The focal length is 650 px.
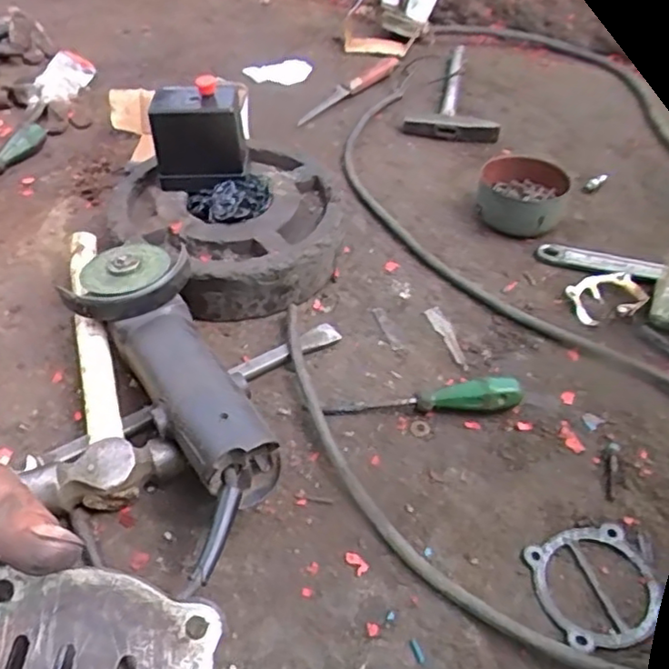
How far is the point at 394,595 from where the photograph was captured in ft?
1.49

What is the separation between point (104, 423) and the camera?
0.51 m

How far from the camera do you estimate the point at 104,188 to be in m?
0.80

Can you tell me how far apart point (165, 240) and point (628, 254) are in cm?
51.6

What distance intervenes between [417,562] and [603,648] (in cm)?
13.3

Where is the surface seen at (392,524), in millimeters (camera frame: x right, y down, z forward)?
(44, 144, 492)

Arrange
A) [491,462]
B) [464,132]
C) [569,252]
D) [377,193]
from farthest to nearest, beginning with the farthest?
1. [464,132]
2. [377,193]
3. [569,252]
4. [491,462]

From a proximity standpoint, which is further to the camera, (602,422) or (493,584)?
(602,422)

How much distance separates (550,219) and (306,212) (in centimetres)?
28.3

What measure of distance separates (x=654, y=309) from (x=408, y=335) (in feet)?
0.83

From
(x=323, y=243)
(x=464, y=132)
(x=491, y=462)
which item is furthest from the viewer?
(x=464, y=132)

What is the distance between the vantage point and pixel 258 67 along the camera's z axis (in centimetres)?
102.8

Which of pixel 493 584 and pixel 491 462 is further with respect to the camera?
pixel 491 462

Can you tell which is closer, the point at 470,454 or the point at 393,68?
the point at 470,454

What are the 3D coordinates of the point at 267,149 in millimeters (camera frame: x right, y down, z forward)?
(-79, -218, 761)

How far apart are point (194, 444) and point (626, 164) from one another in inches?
29.45

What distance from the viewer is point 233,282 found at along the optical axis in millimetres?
604

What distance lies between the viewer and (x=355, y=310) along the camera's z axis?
66.2 cm

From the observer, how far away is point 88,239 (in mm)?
636

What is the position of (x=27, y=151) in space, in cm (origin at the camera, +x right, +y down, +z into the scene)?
(-39.2, -23.4, 82.5)

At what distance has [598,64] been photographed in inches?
52.58

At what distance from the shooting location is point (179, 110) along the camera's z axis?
63.5 centimetres

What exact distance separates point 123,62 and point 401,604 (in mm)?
908
